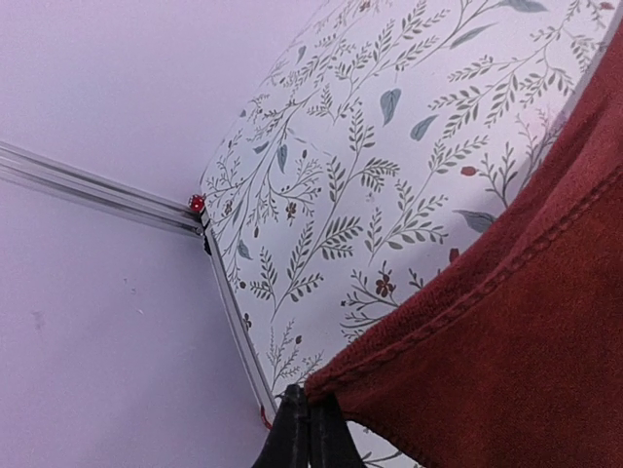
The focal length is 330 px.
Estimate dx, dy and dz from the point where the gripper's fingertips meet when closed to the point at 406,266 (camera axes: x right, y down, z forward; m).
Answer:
(0.057, -0.030, 0.095)

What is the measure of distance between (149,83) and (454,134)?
326 millimetres

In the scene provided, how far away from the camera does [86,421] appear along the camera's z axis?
0.610 ft

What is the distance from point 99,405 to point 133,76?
0.334 meters

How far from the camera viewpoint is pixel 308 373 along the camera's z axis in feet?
0.719

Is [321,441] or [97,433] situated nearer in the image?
[321,441]

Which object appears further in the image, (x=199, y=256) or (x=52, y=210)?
(x=199, y=256)

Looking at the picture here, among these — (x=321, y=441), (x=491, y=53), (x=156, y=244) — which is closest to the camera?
(x=321, y=441)

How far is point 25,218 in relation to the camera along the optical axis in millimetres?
270

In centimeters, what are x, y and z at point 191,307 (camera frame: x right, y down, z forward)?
(-13.6, 9.1, 36.1)

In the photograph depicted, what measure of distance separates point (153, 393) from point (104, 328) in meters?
0.077

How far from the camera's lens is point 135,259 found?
0.355 m

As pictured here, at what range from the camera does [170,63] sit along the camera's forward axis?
0.324 m

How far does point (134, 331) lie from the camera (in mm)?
285

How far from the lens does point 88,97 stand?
302mm

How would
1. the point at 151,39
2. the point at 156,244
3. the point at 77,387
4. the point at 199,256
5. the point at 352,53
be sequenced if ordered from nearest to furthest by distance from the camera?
the point at 77,387, the point at 352,53, the point at 151,39, the point at 156,244, the point at 199,256

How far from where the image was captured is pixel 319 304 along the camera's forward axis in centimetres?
22.9

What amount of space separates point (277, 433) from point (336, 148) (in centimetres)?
22.3

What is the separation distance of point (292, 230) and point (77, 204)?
285 mm

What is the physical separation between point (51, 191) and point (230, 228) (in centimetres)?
23.6

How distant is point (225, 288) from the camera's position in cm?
35.6

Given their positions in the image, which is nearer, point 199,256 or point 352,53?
point 352,53

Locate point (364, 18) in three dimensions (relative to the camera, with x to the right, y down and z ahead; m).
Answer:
(0.055, -0.206, 0.277)

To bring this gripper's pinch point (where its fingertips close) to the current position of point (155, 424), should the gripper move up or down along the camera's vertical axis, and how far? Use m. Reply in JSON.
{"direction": "down", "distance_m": 0.112}

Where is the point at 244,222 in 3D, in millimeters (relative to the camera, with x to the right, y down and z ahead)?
(-63, -6, 325)

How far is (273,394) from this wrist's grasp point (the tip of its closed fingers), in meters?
0.166

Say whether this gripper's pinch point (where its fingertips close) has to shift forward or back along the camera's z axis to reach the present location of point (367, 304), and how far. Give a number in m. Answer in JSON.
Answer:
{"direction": "forward", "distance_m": 0.108}
